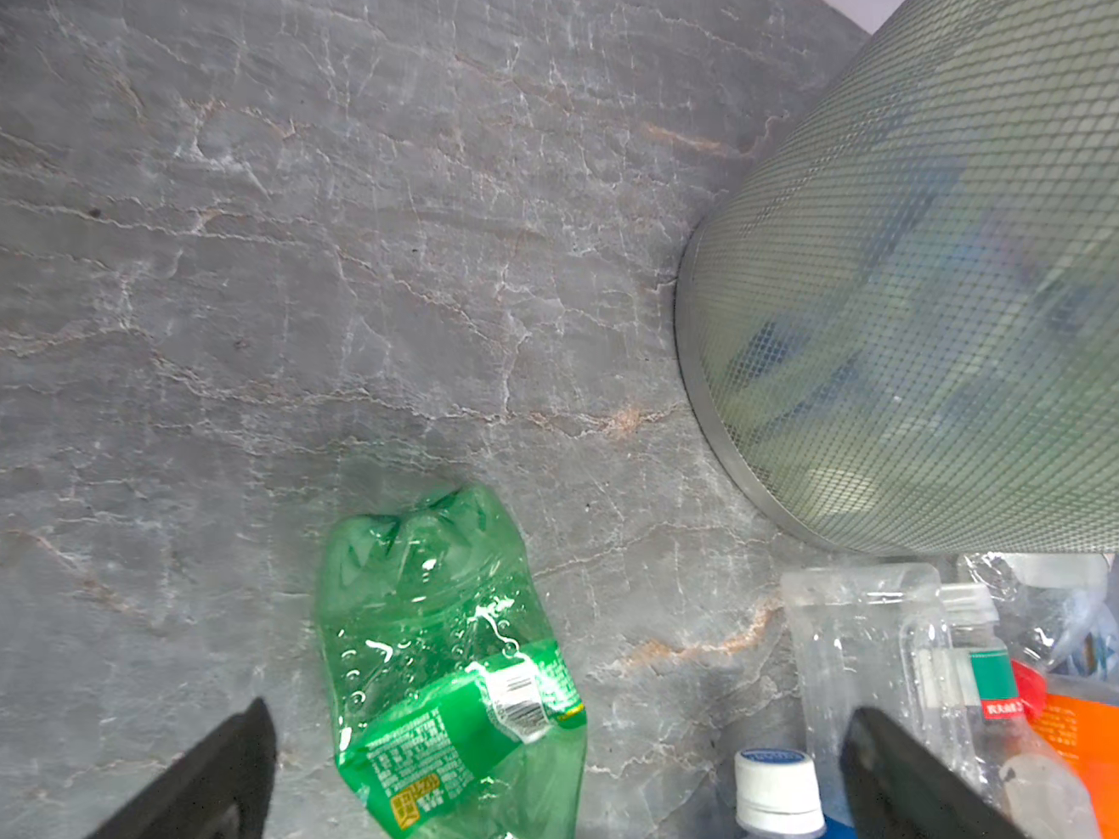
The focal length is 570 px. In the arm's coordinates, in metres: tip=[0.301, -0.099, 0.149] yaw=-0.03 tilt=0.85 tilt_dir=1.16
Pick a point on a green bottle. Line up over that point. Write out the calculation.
Green bottle: pixel (460, 722)
Where the gripper would land: (405, 686)
Gap right in the picture: about 0.021 m
Gap up in the picture: about -0.012 m
Picture right, in the arm's axes = (cos(yaw), sin(yaw)) = (cos(-0.03), sin(-0.03)) = (1.000, -0.030)
Picture up, in the arm's axes = (-sin(yaw), cos(yaw)) = (0.030, 1.000)
Move = gap right * picture right + gap up * picture up = 0.021 * (1.000, -0.030) + (-0.012) * (0.030, 1.000) = (0.021, -0.013) m
Target = tip + move = (0.301, -0.099) + (0.021, -0.013) = (0.322, -0.112) m
Distance to move = sqrt(0.021^2 + (-0.013)^2) = 0.025 m
Lined up before the move (within 0.02 m)? 0.025 >= 0.02, so no
